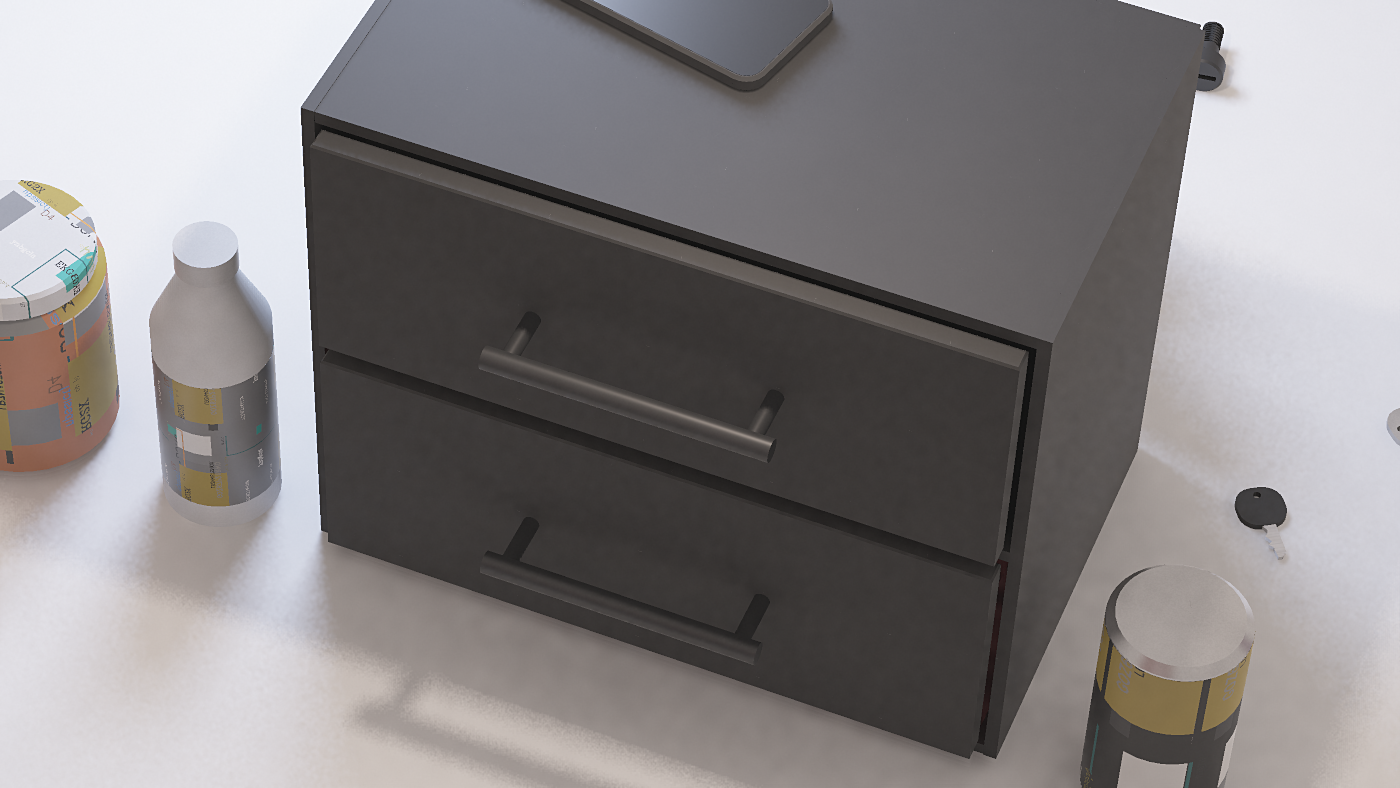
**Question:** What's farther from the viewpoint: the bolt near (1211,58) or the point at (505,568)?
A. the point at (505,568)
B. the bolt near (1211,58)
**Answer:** B.

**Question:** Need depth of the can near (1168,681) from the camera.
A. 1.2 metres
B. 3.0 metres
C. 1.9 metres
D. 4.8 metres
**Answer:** C.

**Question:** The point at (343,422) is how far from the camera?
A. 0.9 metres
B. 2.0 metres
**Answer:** B.

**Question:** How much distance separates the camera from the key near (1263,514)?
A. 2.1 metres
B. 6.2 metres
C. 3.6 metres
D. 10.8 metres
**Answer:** A.

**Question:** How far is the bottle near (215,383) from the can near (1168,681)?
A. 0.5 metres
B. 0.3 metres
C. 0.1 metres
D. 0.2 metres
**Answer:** A.

